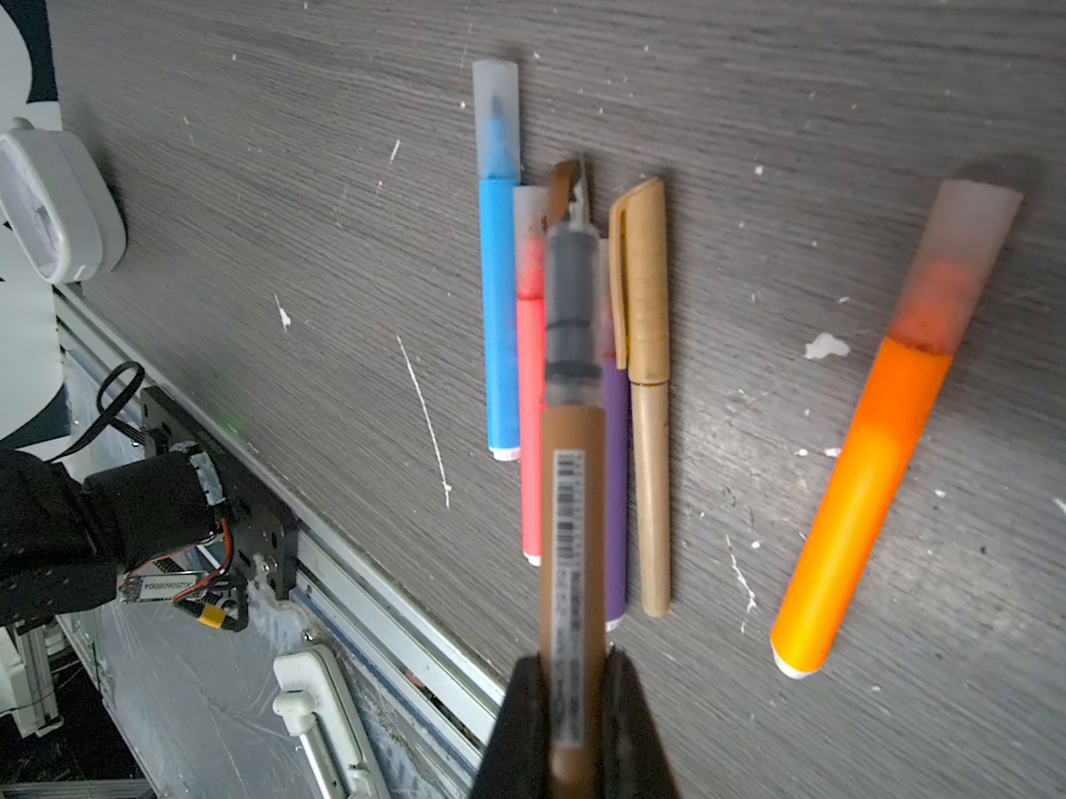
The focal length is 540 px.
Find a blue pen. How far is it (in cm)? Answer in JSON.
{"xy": [496, 75], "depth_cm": 18.2}
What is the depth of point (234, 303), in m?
0.34
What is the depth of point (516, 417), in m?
0.20
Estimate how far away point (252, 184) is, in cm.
29.7
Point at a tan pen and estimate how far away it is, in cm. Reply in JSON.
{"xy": [582, 628], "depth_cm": 8.2}
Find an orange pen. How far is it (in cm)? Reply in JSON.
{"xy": [971, 214], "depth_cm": 11.7}
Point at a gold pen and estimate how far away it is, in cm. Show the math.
Pixel: (636, 231)
Opposite edges: (635, 187), (649, 614)
Apparent size = sqrt((649 - 635)^2 + (614 - 187)^2) = 427 px
Real size ≈ 13.4 cm
Distance = focal length * real size / apparent size = 540 * 13.4 / 427 = 16.9 cm
